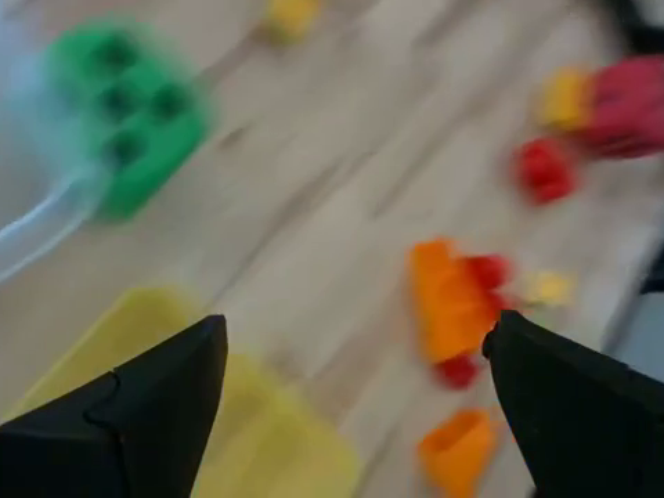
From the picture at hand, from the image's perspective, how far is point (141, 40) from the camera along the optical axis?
222 mm

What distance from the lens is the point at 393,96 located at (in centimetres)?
39.6

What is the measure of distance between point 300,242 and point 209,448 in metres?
0.160

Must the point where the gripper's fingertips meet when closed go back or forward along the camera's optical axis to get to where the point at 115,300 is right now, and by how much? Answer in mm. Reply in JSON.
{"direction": "forward", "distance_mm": 170}

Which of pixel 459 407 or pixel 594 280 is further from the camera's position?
pixel 594 280

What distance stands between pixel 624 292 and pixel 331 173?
418 millimetres

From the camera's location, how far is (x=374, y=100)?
1.266 ft

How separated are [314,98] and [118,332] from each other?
0.226 meters

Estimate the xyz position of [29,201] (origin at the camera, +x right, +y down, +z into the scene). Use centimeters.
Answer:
(-18.1, -2.8, 26.0)

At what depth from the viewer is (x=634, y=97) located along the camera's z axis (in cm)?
45.6

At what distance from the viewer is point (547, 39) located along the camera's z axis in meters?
0.507

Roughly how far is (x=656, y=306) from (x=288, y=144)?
234.2cm

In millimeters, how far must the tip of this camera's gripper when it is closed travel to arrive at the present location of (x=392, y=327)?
280

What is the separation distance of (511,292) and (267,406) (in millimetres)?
271

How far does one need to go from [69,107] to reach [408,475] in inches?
14.45

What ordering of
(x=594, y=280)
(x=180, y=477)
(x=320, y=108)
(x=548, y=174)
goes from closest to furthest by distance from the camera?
1. (x=180, y=477)
2. (x=320, y=108)
3. (x=548, y=174)
4. (x=594, y=280)

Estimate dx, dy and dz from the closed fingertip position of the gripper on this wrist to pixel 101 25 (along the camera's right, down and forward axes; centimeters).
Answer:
(-11.9, -12.9, 10.4)

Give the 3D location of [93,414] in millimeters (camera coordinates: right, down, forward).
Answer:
(-33, 23, 59)

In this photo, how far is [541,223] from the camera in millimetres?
483

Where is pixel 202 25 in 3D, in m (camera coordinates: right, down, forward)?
(-0.093, -0.160, 0.317)

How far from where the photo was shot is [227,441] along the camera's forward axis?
0.308 m

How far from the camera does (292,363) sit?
33.7cm

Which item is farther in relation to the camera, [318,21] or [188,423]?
[318,21]

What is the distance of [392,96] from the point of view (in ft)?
1.300

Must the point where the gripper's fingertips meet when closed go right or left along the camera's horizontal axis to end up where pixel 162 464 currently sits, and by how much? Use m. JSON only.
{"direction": "left", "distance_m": 0.034}

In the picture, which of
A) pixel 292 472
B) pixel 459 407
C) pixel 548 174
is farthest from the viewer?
pixel 548 174

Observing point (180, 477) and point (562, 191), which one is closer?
point (180, 477)
